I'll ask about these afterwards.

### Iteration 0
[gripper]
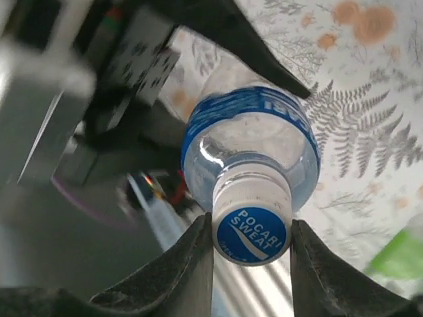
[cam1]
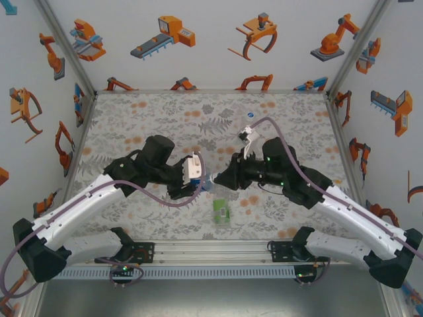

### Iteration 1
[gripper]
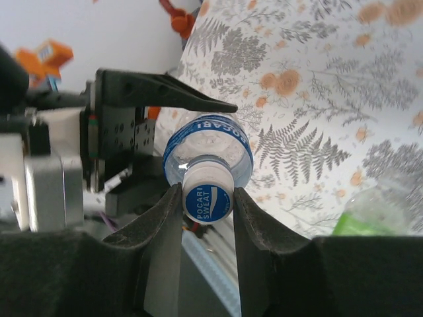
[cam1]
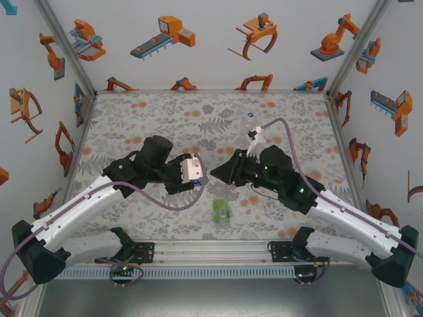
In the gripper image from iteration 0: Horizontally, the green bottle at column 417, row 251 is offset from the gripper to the right.
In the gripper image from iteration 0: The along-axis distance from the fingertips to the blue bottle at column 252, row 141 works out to 37 millimeters.
